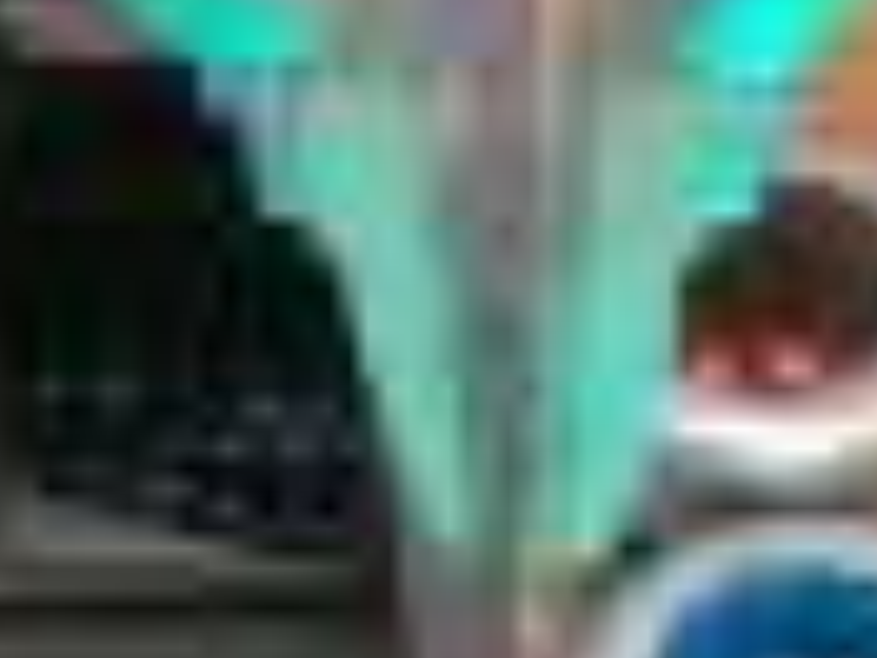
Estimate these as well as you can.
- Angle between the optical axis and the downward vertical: 46 deg
